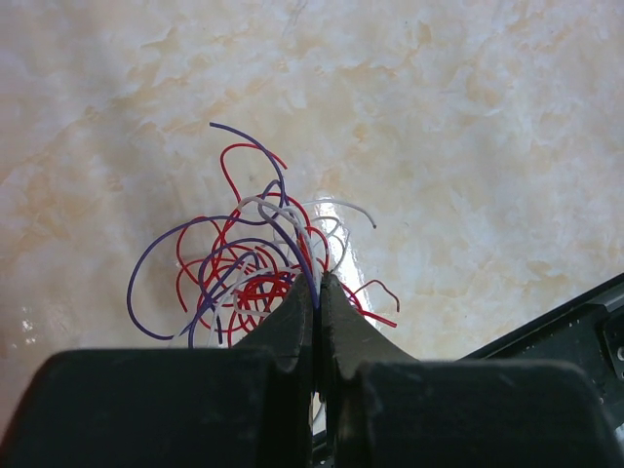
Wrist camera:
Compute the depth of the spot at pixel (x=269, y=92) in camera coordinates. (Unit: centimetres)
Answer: 28.7
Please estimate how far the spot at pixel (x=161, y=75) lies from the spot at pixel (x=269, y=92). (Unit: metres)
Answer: 0.076
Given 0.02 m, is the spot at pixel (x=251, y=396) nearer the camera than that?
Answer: No.
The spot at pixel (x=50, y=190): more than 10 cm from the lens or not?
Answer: Yes.
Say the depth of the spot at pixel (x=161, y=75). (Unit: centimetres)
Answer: 26.4
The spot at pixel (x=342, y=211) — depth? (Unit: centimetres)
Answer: 30.0
